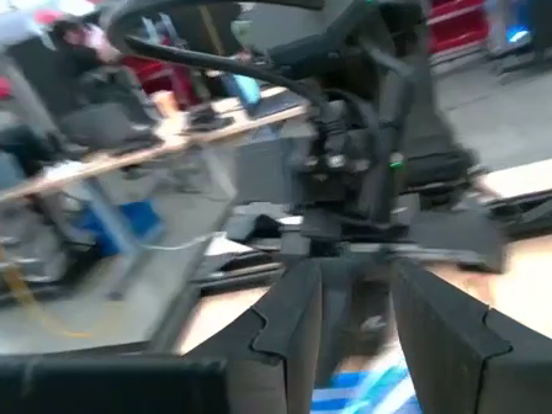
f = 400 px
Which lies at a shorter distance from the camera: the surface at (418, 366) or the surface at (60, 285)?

surface at (418, 366)

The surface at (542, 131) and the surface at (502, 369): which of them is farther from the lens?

surface at (542, 131)

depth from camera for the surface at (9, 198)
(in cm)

232.2

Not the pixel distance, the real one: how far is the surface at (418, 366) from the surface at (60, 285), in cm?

302.0

